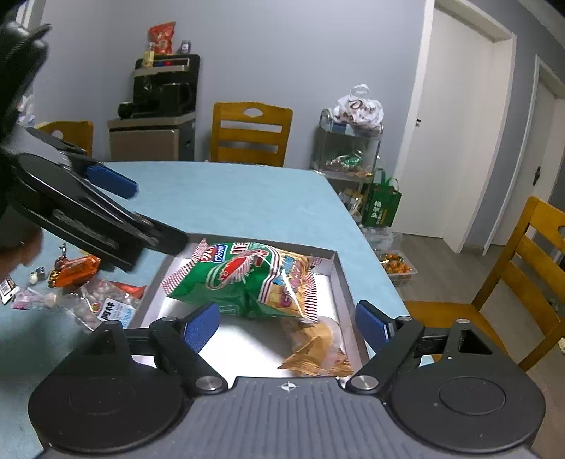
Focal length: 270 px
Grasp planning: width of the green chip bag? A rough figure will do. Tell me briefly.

I'd estimate 8 cm.

